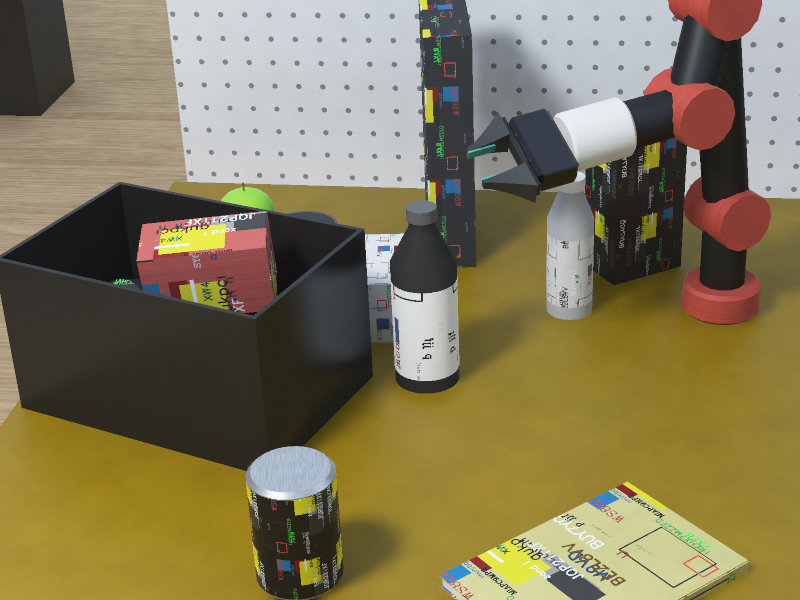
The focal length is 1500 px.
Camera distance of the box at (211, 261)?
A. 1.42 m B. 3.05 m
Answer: A
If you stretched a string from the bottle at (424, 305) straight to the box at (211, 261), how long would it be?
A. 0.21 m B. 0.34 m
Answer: A
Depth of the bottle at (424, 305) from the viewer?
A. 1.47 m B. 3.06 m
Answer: A
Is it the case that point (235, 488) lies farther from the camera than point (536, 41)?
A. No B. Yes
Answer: A
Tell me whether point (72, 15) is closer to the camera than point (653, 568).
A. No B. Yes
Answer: A
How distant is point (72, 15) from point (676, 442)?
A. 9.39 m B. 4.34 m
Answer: B
